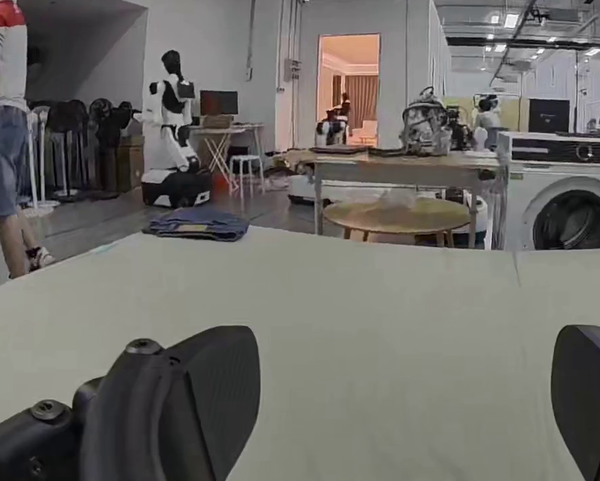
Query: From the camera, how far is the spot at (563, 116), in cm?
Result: About 629.1 cm.
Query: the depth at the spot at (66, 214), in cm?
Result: Somewhere near 361.3 cm.
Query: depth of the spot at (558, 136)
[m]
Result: It's 1.176 m away.
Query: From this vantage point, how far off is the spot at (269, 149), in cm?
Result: Close to 628.0 cm.
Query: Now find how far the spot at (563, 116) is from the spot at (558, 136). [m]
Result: Best guess: 7.083 m.
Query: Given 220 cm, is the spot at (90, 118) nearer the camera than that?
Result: No.
